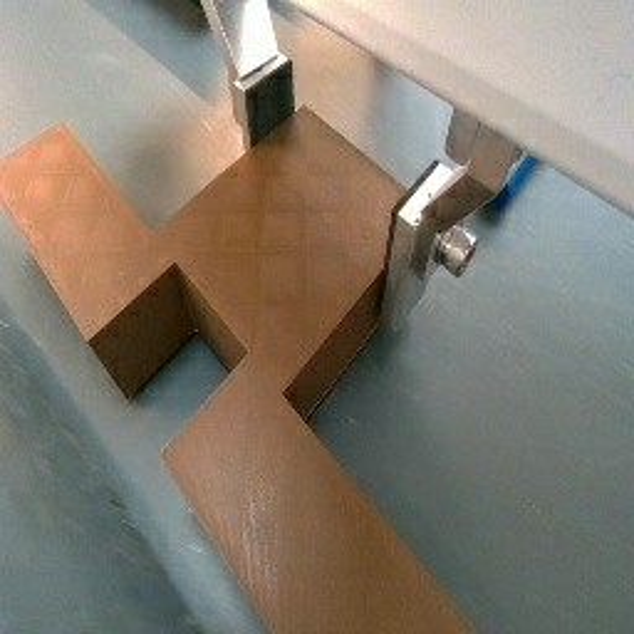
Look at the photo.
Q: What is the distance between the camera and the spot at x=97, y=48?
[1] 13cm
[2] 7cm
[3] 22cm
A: [3] 22cm
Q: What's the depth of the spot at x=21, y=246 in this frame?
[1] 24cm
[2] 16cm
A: [2] 16cm
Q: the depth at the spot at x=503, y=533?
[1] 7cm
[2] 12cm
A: [2] 12cm
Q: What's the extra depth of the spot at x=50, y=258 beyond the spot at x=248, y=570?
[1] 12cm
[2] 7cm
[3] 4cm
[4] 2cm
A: [3] 4cm
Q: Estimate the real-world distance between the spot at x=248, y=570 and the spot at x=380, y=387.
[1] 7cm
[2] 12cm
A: [1] 7cm
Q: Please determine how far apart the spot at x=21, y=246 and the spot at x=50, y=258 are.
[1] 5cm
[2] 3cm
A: [1] 5cm
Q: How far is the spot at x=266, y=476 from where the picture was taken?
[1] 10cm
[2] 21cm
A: [1] 10cm
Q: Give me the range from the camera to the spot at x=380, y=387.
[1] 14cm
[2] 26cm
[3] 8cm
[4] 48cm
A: [1] 14cm
